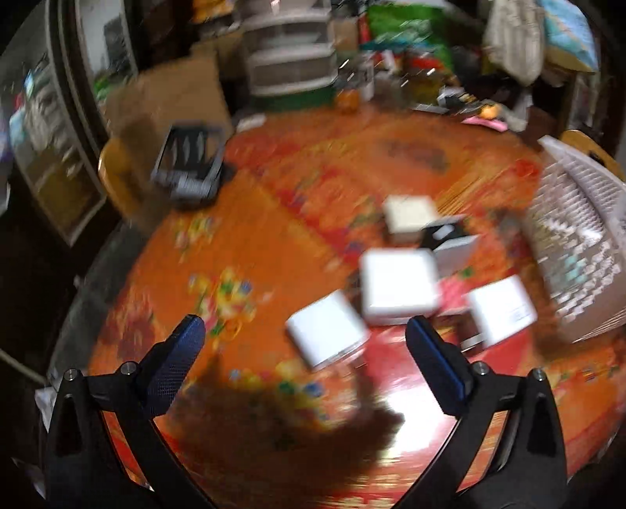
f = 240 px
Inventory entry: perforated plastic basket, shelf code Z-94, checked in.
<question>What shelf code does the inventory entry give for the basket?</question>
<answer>Shelf code Z-94</answer>
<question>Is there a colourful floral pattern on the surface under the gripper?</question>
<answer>Yes, the surface has a colourful floral pattern.</answer>
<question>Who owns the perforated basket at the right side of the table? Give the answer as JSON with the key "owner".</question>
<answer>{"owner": "cannot tell from the photo"}</answer>
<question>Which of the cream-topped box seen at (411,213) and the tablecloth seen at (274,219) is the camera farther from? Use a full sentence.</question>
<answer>Between the cream-topped box seen at (411,213) and the tablecloth seen at (274,219), the greater distance from the camera belongs to the tablecloth.</answer>
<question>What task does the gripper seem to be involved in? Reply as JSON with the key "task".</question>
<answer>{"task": "probably picking up or sorting the small boxes on the table"}</answer>
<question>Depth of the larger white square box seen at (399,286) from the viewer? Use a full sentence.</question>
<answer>The depth of the larger white square box seen at (399,286) is 16.8cm.</answer>
